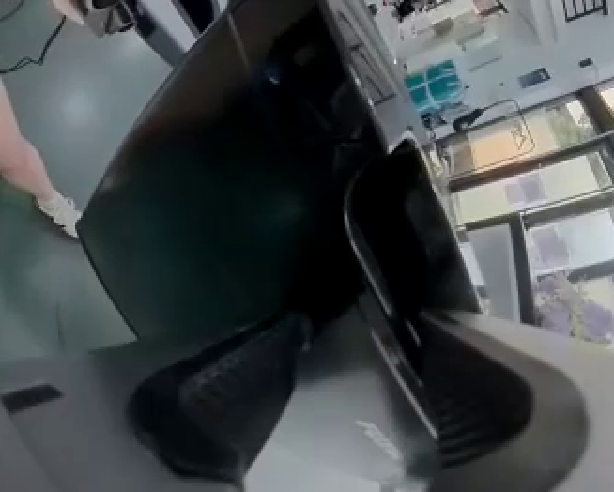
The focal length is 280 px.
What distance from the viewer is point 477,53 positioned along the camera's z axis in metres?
3.47

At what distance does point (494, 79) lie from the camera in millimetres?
3398

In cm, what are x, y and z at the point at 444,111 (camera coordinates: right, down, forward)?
(216.3, -207.7, 380.2)

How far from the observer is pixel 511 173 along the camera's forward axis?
3234 millimetres

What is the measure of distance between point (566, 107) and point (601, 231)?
6.474 ft

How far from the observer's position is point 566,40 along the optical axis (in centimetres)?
253.1

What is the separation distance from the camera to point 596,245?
2289 mm

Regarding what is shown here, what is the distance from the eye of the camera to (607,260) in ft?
7.11

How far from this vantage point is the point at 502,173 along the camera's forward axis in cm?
332.8

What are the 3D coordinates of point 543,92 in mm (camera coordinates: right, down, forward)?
(3416, -2060, 2817)

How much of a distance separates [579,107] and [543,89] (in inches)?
23.95

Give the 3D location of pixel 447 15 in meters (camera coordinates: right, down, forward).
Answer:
(2.723, -4.487, 3.957)

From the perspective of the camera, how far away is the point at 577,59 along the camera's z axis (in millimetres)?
2409

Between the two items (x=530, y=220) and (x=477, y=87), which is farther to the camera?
(x=477, y=87)

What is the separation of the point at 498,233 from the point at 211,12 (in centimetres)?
49.9

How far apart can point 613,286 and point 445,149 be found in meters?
3.13

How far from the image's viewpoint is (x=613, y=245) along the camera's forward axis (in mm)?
2145

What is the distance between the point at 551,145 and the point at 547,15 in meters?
2.16

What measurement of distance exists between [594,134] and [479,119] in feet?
5.73
